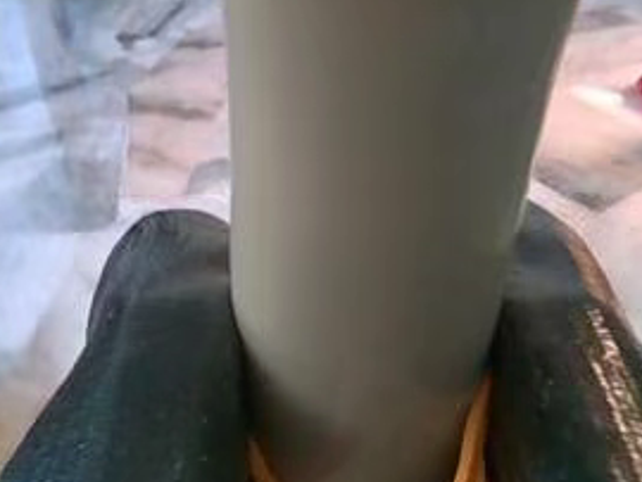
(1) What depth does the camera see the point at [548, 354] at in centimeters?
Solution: Its depth is about 7.4 centimetres.
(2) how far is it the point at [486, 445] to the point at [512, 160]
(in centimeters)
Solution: Close to 2.3 centimetres.
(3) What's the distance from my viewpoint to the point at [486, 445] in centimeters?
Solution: It's 7.6 centimetres away.
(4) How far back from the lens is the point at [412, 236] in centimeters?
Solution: Maybe 6.4 centimetres.
